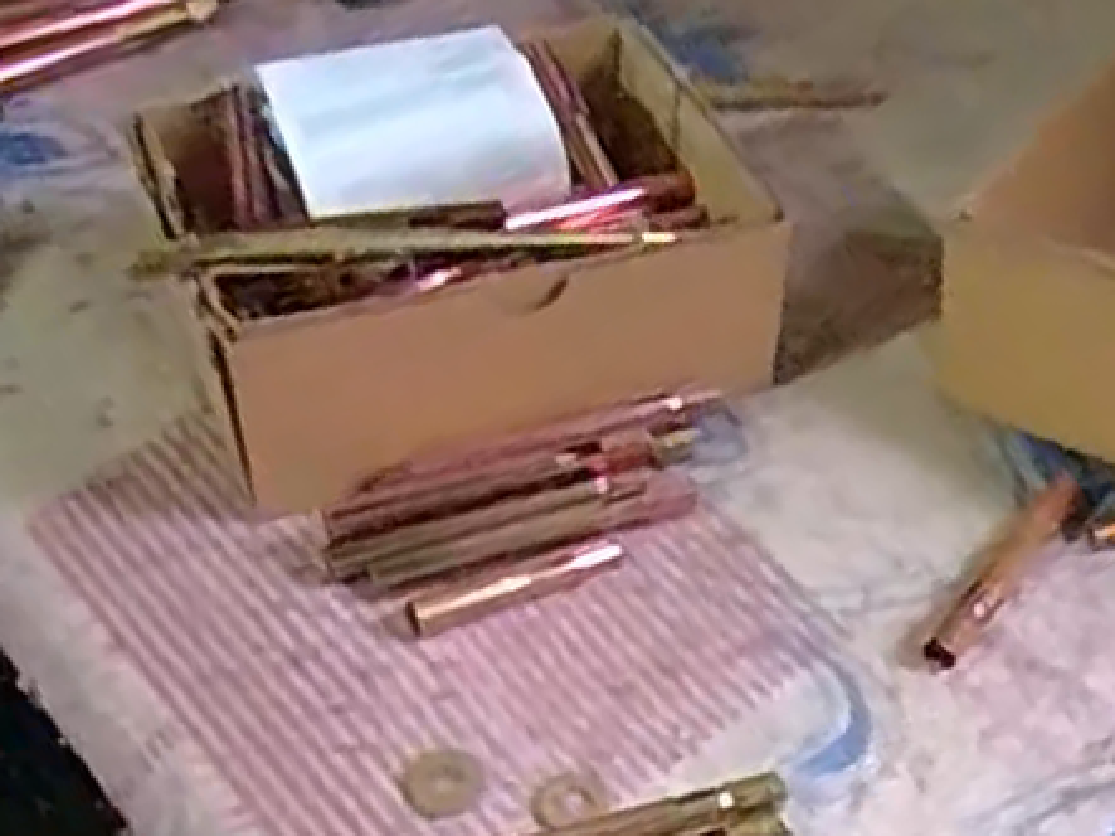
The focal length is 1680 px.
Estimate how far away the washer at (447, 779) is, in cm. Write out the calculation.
Opposite edges: (397, 783), (486, 783)
True span ≈ 2.5 cm
Span in the image = 486 − 397 = 89 px
Distance = focal length × true span ÷ span in the image = 1680 × 2.5 ÷ 89 = 47.2 cm
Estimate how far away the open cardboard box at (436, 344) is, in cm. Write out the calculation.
Opposite edges: (209, 357), (776, 201)
True span ≈ 18.9 cm
Span in the image = √((776 − 209)² + (357 − 201)²) = 588 px
Distance = focal length × true span ÷ span in the image = 1680 × 18.9 ÷ 588 = 54.0 cm
